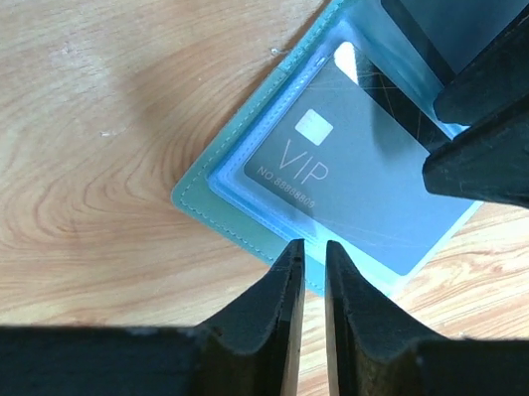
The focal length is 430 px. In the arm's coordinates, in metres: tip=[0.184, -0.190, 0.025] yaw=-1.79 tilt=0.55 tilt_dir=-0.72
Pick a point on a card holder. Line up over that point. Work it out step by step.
Card holder: pixel (305, 173)
Spot straight below the gripper: (304, 231)
Gap right in the image: about 0.000 m
Gap up in the image: about 0.024 m
Image right, in the arm's axes = (cos(yaw), sin(yaw)) = (cos(-1.79), sin(-1.79)) = (-0.217, -0.976)
Image up, in the arm's axes = (-sin(yaw), cos(yaw)) = (0.976, -0.217)
Move = gap right * image right + gap up * image up = 0.000 * (-0.217, -0.976) + 0.024 * (0.976, -0.217) = (0.023, -0.005) m
New position = tip + move = (0.184, -0.190) + (0.023, -0.005) = (0.207, -0.195) m
Length of the move = sqrt(0.023^2 + (-0.005)^2) = 0.024 m
Lined up before the move (within 0.02 m)? 0.024 >= 0.02, so no
